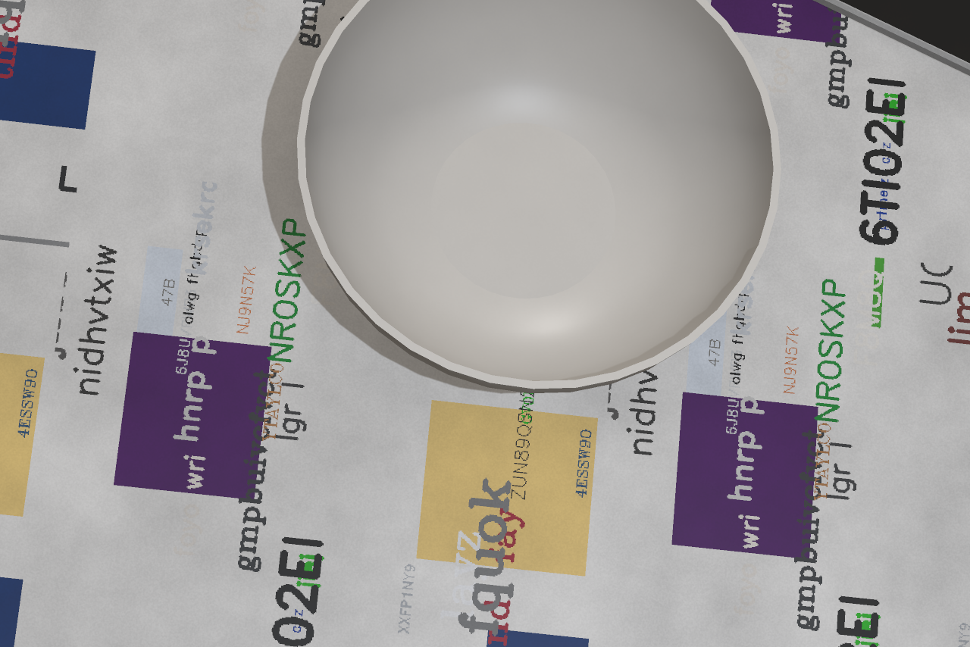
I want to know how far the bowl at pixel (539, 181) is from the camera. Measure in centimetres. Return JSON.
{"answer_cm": 118.2}
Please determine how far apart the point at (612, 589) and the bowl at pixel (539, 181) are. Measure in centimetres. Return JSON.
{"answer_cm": 16.7}
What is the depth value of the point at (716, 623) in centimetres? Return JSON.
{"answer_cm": 114.1}
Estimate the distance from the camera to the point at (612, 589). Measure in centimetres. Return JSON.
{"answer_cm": 114.2}
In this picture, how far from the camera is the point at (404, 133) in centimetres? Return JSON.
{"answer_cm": 117.6}
